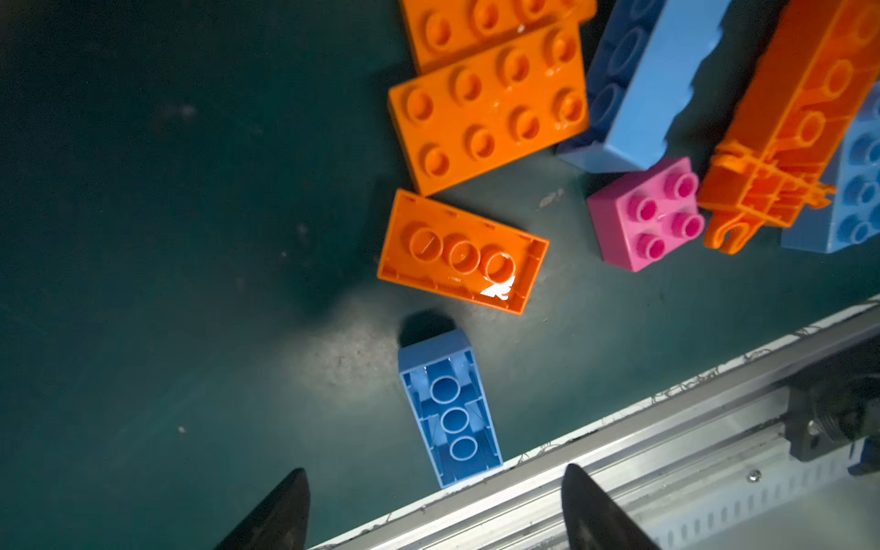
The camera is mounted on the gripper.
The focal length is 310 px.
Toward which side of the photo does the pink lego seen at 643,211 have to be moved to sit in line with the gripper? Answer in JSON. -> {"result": "left"}
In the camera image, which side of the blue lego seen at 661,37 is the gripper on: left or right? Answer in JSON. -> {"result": "left"}
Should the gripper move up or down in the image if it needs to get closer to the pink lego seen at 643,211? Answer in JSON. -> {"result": "up"}
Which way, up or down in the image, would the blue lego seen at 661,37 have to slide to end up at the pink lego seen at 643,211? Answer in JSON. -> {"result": "down"}
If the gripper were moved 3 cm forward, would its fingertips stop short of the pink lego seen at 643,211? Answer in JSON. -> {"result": true}
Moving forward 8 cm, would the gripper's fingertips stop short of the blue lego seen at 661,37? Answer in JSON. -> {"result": false}
